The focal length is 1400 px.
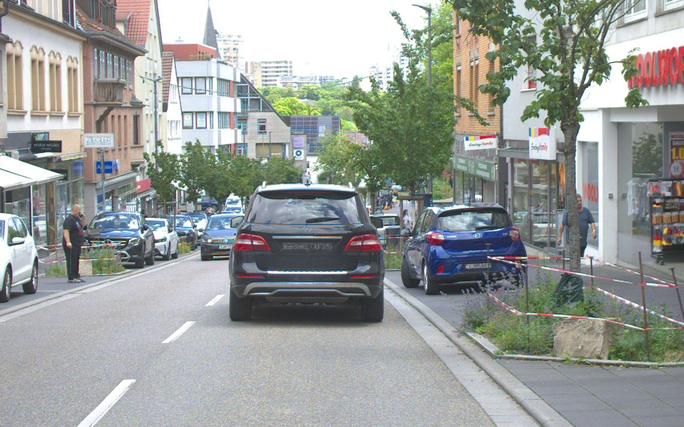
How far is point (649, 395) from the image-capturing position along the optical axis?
34.5ft

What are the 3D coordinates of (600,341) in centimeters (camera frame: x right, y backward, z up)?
(230, -1248, -113)

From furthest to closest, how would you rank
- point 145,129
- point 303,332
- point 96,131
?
point 145,129, point 96,131, point 303,332

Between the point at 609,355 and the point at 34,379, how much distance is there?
5049 mm

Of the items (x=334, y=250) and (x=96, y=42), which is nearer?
(x=334, y=250)

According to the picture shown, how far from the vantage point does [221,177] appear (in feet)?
245

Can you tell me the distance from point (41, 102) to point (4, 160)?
9.26 metres

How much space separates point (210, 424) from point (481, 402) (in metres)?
2.30

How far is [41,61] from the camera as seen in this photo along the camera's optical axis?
46770 mm

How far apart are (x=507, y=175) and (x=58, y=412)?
37.2 m

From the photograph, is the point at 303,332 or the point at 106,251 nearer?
the point at 303,332

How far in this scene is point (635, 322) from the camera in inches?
526

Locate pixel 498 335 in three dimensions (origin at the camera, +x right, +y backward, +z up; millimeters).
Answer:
(1687, -15069, -1300)

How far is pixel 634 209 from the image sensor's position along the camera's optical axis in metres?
29.2

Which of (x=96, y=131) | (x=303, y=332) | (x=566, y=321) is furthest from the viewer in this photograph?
(x=96, y=131)

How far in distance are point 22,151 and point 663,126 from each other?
21080 millimetres

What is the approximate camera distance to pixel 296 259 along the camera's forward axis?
643 inches

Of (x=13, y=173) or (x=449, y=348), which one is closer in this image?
(x=449, y=348)

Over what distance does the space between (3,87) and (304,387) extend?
27768 mm

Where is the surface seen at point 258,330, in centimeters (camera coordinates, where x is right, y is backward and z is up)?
(-96, -1610, -134)

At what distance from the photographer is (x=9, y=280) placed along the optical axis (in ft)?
73.6

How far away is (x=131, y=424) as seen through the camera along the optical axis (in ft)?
30.9

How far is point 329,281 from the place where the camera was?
1627 centimetres
